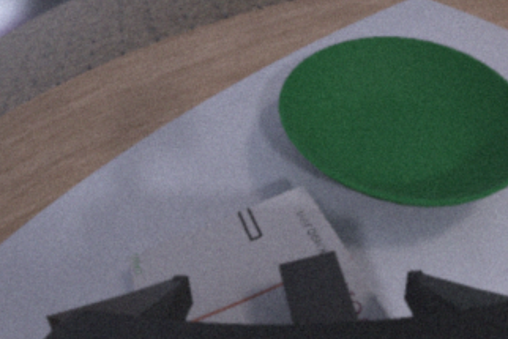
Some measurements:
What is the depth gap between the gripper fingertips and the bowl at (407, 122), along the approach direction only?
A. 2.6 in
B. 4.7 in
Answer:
B
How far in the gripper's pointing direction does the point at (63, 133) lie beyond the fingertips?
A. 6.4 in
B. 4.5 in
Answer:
A
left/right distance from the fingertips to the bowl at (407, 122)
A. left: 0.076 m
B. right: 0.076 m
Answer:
B
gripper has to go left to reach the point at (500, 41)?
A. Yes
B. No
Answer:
B
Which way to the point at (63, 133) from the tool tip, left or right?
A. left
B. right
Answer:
A
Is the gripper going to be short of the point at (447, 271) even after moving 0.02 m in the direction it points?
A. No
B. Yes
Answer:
B
